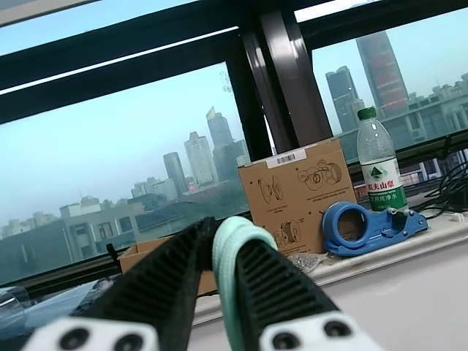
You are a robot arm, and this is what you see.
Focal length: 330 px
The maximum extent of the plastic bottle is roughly 13.1 cm.
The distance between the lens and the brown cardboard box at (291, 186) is 42.2 cm.
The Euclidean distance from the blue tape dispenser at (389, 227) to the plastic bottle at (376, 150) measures 9.7 cm.
